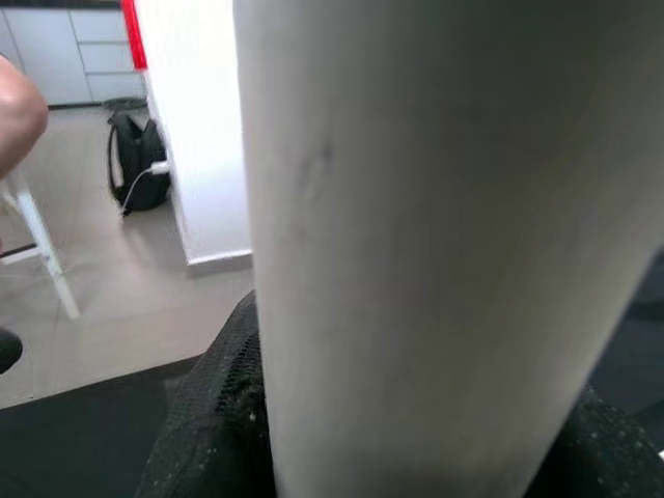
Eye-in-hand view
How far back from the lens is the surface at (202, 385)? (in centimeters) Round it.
about 6 cm
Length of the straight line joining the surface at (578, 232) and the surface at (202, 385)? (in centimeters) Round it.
about 5 cm
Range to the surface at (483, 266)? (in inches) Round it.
about 2 in
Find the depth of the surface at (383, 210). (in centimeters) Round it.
about 5 cm
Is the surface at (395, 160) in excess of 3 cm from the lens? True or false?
true
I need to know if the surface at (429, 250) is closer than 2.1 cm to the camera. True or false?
false
